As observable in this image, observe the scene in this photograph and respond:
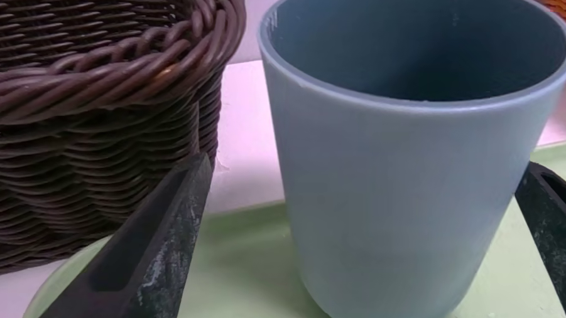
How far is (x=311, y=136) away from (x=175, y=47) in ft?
0.154

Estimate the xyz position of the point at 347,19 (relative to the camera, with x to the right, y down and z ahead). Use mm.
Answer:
(19, -41, 120)

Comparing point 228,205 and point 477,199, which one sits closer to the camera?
point 477,199

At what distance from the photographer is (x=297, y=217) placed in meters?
0.119

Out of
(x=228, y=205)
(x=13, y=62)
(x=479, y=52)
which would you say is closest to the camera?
(x=479, y=52)

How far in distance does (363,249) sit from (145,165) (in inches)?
3.28

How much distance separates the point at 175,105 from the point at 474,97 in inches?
3.49

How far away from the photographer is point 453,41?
11.5 cm

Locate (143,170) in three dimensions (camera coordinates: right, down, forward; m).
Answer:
(-0.048, 0.004, 0.147)

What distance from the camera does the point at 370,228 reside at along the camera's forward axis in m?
0.096

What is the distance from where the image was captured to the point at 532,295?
5.73 inches

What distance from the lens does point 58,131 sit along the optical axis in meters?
0.112

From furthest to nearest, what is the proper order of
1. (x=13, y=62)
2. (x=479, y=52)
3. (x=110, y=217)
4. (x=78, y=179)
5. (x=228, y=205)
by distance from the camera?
(x=13, y=62)
(x=228, y=205)
(x=110, y=217)
(x=78, y=179)
(x=479, y=52)

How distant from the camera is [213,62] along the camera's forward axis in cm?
11.3

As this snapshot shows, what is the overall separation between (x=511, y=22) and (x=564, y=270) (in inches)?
2.49

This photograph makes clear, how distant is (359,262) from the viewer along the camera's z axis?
108 mm

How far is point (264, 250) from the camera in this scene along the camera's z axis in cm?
17.5

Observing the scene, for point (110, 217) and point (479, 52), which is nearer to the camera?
point (479, 52)

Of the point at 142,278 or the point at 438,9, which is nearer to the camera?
the point at 142,278

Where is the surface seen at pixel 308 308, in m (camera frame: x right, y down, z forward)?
(0.010, 0.057, 0.151)

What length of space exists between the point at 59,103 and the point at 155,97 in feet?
0.071

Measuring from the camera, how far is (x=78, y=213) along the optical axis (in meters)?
0.158

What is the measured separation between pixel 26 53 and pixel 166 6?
0.089 m
